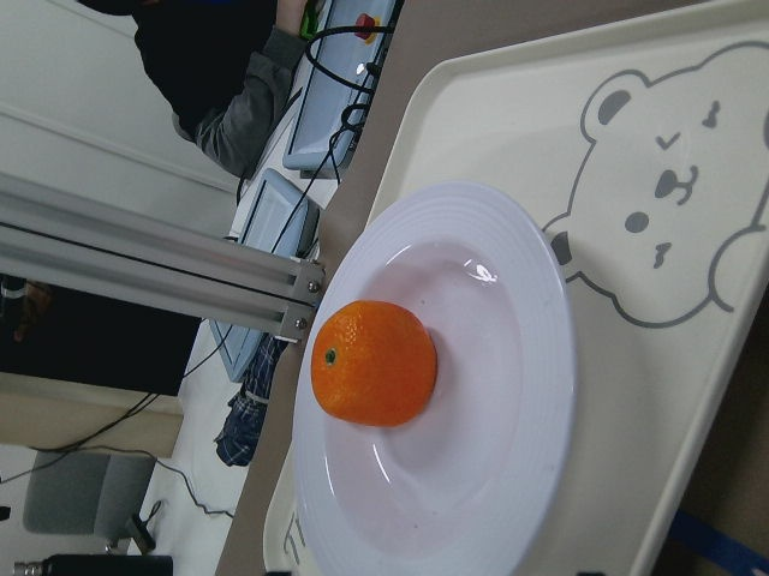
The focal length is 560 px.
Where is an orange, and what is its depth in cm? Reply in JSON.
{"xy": [375, 360], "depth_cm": 28.9}
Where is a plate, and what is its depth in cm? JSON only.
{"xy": [445, 492], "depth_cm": 28.4}
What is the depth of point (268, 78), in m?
1.007
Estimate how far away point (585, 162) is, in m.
0.261
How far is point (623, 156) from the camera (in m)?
0.244
